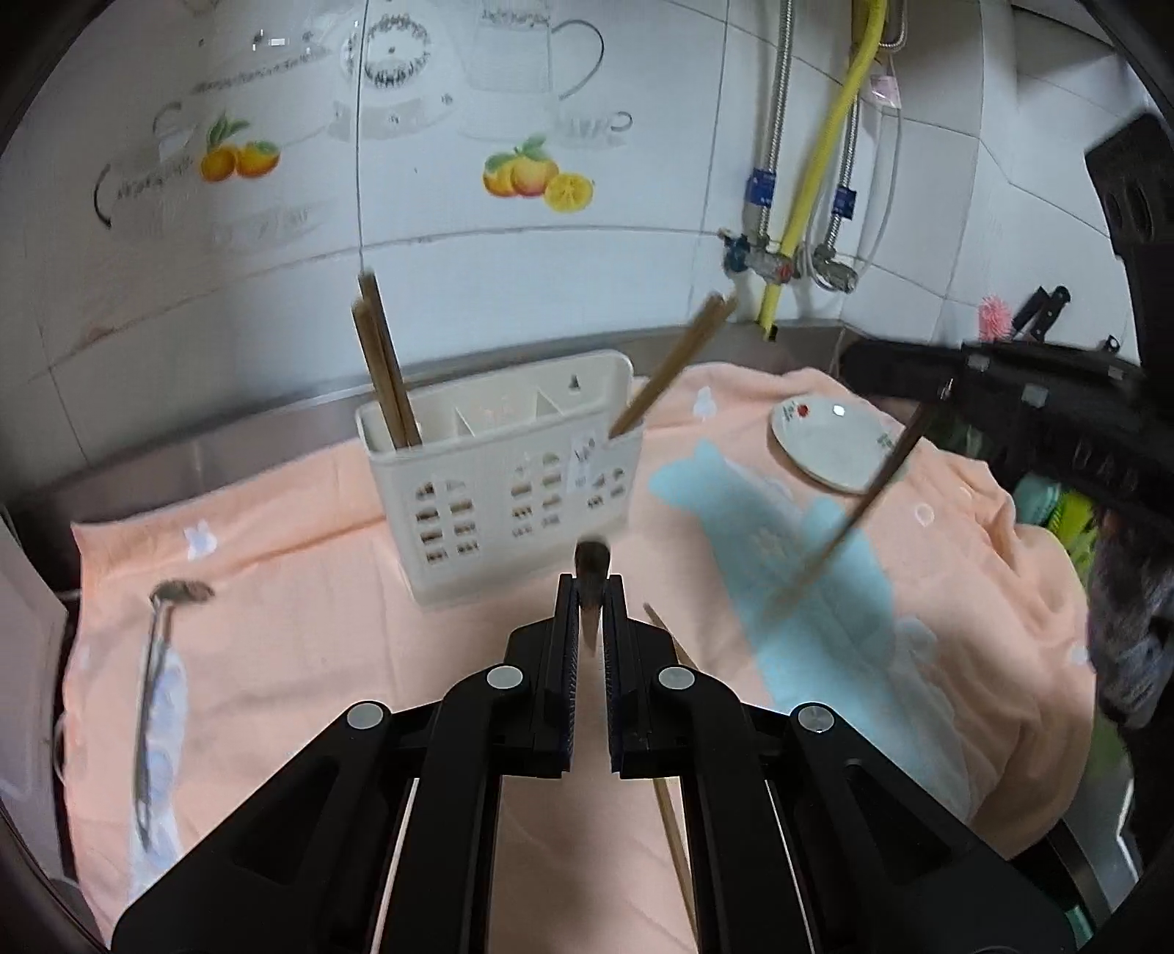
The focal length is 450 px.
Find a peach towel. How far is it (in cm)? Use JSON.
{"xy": [293, 624], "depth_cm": 27.3}
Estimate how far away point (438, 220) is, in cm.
29.9
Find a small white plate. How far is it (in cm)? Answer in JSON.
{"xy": [836, 440], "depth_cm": 51.4}
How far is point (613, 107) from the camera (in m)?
0.293
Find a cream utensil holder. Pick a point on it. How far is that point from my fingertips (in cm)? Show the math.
Where the fingertips would meet: at (590, 592), depth ≈ 13.1 cm
Cream utensil holder: at (505, 498), depth ≈ 28.0 cm
Ahead = object depth - fingertip depth = 28.0 - 13.1 = 14.9 cm
Right of the fingertips ≈ -5.3 cm
Down from the fingertips ≈ -2.0 cm
Straight-line distance = sqrt(ahead^2 + right^2 + down^2) = sqrt(14.9^2 + (-5.3)^2 + (-2.0)^2) = 15.9 cm
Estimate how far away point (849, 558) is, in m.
0.375
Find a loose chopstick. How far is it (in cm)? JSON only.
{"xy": [671, 828], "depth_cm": 19.8}
